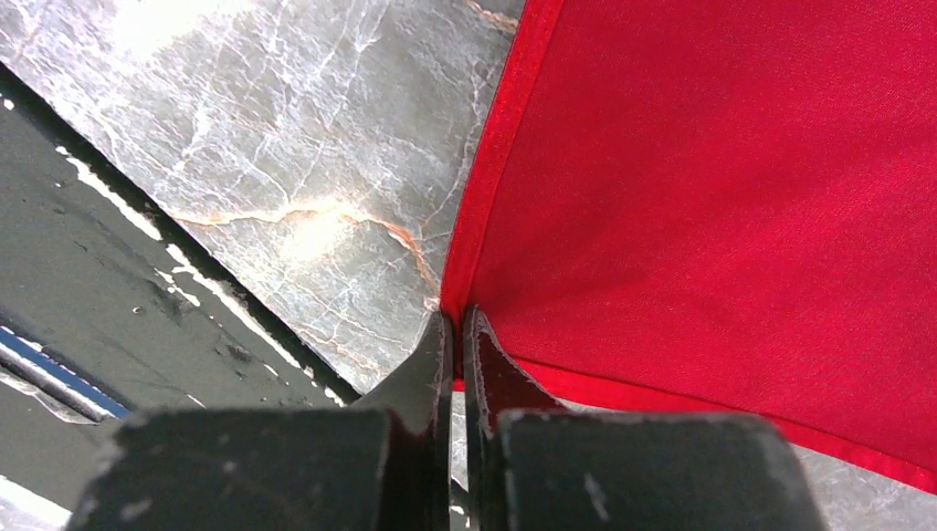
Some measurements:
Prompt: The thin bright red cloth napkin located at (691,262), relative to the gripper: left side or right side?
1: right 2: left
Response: 1

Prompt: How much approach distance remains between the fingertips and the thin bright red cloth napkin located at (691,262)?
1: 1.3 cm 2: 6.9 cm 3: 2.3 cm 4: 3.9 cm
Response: 1

